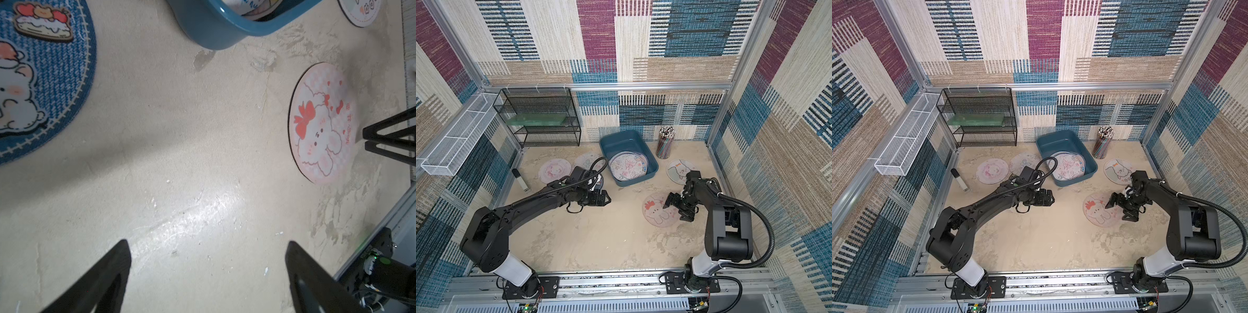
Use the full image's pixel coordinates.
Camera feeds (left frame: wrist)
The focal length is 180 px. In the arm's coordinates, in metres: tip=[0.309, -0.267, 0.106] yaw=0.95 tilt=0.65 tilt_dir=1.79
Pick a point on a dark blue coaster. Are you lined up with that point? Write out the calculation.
Dark blue coaster: pixel (22, 78)
Going straight down, the gripper lands at: (174, 205)
Error right in the picture ~ -0.106 m
Error up in the picture ~ 0.097 m
Picture right, in the arm's axes = (cos(yaw), sin(yaw)) = (cos(0.95), sin(0.95)) = (0.582, 0.813)
Picture up, in the arm's axes = (-sin(yaw), cos(yaw)) = (-0.813, 0.582)
Move = error right * picture right + error up * picture up = -0.106 * (0.582, 0.813) + 0.097 * (-0.813, 0.582) = (-0.141, -0.030) m
Target = tip + move = (0.309, -0.267) + (-0.141, -0.030) = (0.168, -0.297) m
Length of the move = sqrt((-0.141)**2 + (-0.030)**2) = 0.144 m
Lined up (within 0.02 m)? 0.144 >= 0.02, so no
